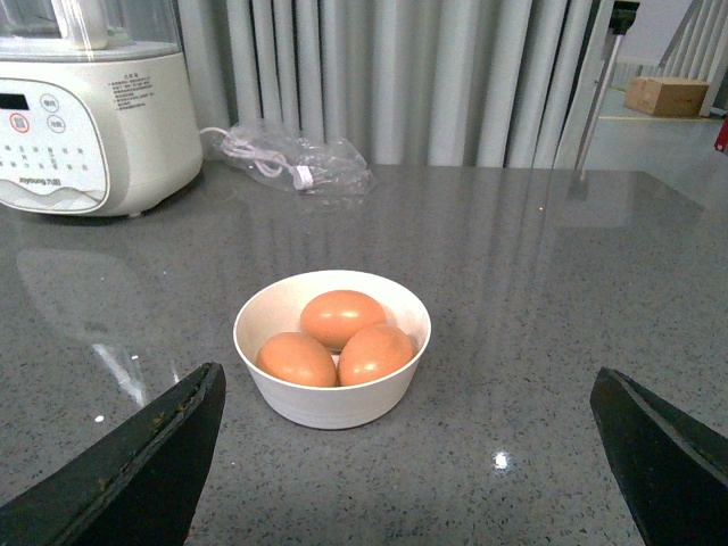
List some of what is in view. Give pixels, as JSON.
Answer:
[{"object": "cardboard box", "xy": [671, 94]}]

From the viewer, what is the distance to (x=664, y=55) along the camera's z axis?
1.11 meters

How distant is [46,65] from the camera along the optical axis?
1.328 feet

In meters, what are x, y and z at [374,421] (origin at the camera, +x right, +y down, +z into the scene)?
(0.006, 0.085, 0.268)

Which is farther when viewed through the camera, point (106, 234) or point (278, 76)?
point (278, 76)

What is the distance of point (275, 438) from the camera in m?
0.26

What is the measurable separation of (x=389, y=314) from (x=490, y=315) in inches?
3.94

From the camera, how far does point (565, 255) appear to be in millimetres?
457

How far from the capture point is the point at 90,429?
0.853 feet

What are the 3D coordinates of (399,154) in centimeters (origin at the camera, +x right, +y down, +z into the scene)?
(5.7, -20.2, 73.3)

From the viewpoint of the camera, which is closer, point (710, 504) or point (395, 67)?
point (710, 504)

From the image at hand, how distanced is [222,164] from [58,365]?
47.3 cm

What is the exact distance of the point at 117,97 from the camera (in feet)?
1.45

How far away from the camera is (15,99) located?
0.42 meters

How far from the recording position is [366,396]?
0.781 feet

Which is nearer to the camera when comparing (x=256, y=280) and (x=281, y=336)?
(x=281, y=336)

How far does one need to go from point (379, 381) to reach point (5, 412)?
9.06 inches

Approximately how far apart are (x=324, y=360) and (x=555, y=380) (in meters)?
0.16
